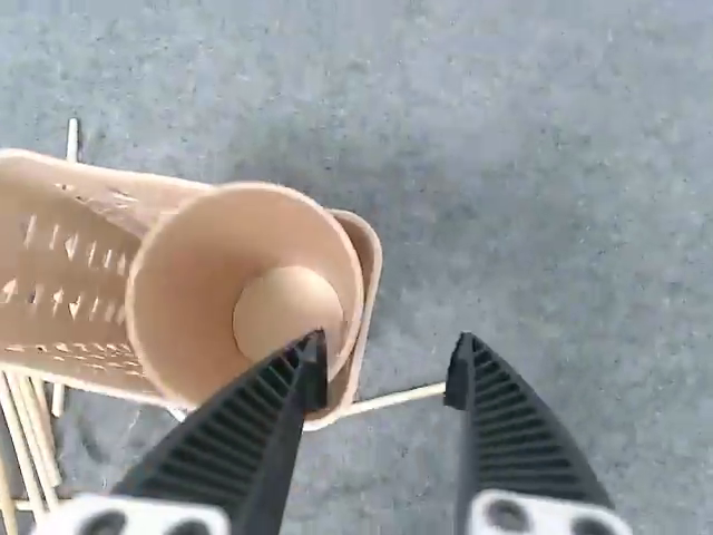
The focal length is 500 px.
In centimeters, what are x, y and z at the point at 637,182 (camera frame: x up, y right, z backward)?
(5.9, 18.6, -34.7)

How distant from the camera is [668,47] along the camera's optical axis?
0.365 m

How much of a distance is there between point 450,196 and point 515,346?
0.354 ft

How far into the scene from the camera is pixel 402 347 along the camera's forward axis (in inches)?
12.76

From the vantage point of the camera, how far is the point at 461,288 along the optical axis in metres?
0.331

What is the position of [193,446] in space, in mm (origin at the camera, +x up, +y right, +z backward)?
(-31, -31, -88)

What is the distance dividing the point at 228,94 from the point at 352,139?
0.303 feet

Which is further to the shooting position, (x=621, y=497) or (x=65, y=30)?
(x=65, y=30)

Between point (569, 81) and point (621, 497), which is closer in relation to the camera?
point (621, 497)

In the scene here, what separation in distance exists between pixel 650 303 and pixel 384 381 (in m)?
0.182

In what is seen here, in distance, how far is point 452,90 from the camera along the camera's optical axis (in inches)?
14.00

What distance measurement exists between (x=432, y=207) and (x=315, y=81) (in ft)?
0.400

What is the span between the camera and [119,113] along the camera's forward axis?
347 mm

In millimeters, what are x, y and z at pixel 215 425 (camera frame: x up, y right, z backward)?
(-29, -28, -93)

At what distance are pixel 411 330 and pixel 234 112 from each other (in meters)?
0.193

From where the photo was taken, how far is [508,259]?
0.336m

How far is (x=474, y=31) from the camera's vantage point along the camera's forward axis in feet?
1.194

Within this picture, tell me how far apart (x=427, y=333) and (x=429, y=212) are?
0.268 feet

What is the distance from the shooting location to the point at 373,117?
35.1cm

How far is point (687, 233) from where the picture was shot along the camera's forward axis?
0.341 m
